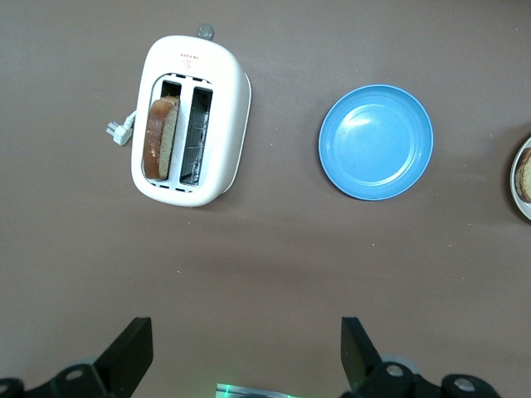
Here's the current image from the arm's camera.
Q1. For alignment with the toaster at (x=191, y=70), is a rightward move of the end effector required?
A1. No

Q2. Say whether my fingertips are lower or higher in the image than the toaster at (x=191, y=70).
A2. Lower

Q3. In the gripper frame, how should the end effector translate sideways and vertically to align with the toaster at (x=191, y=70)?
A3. Left: 8.8cm, up: 20.8cm

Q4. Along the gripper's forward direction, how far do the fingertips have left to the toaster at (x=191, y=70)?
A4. About 25.9cm

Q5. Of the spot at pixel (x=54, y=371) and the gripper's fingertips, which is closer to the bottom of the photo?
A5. The spot at pixel (x=54, y=371)

